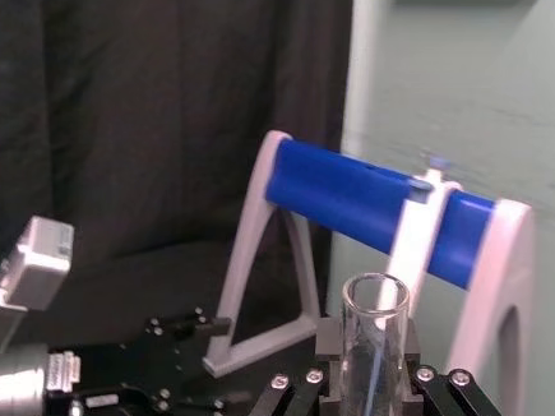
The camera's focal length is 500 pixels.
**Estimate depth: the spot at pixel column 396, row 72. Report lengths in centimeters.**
approximately 89.8 cm

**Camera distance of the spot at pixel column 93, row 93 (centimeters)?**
approximately 75.3 cm

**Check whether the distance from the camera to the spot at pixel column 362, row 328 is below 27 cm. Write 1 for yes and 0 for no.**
1

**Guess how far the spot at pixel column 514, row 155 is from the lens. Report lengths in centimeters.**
approximately 74.6 cm

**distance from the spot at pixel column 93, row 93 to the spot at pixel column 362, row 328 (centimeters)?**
approximately 71.6 cm

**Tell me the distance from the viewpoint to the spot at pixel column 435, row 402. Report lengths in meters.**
approximately 0.128 m

